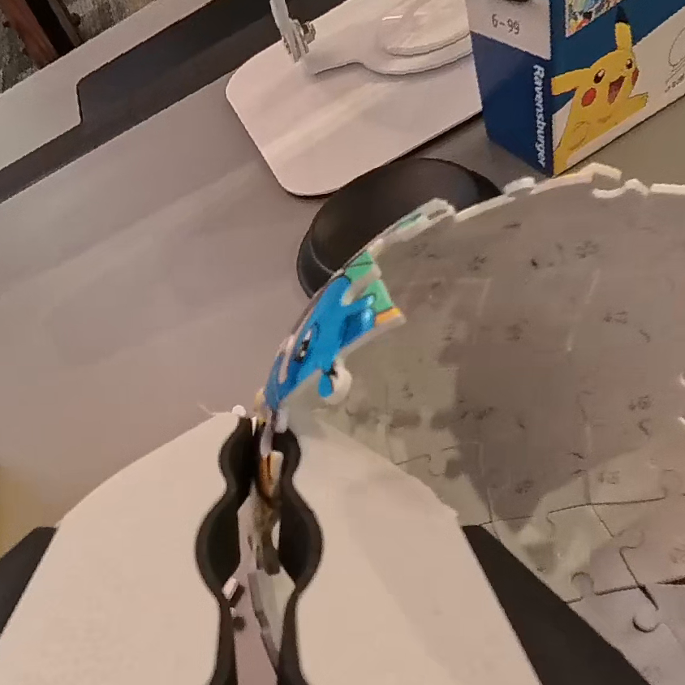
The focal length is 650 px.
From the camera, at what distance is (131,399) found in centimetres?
29.2

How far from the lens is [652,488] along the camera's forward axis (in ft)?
0.618

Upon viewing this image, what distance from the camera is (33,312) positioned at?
0.361 metres

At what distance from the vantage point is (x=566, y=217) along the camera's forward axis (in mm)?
163

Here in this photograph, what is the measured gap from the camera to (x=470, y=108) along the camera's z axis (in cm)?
34.9

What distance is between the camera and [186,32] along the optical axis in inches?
20.90
